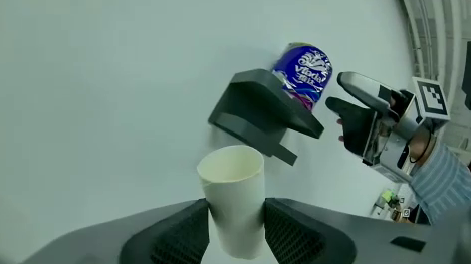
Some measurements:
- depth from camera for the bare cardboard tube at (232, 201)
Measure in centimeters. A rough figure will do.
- The depth is 8cm.
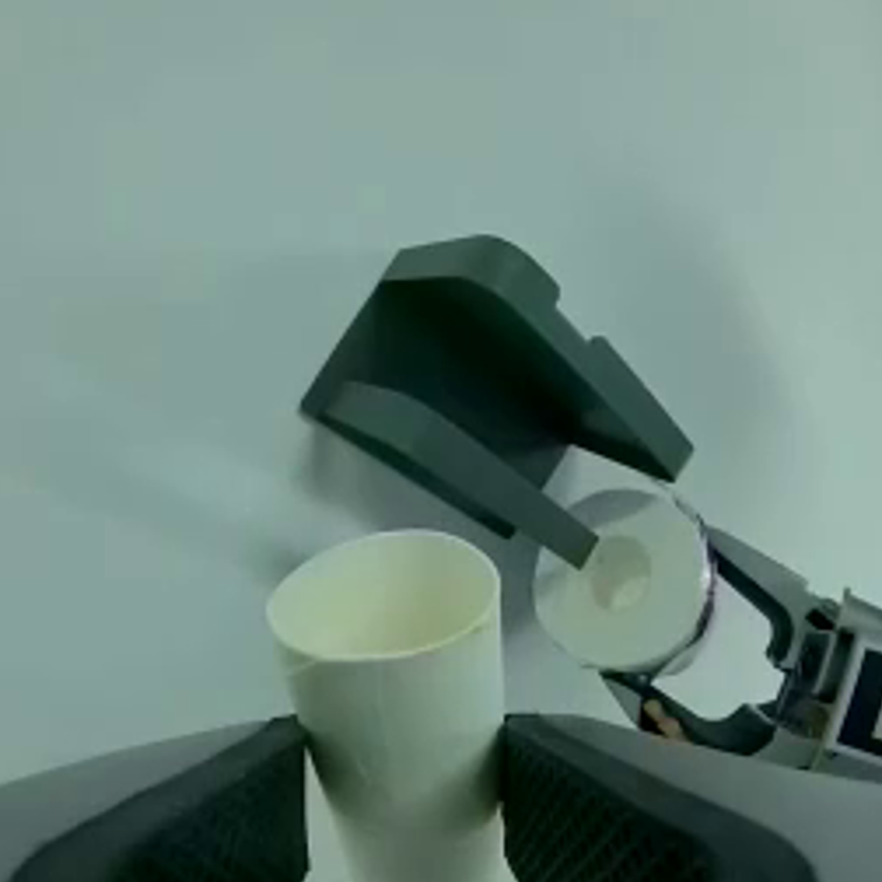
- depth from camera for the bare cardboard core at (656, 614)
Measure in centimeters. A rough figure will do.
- The depth is 26cm.
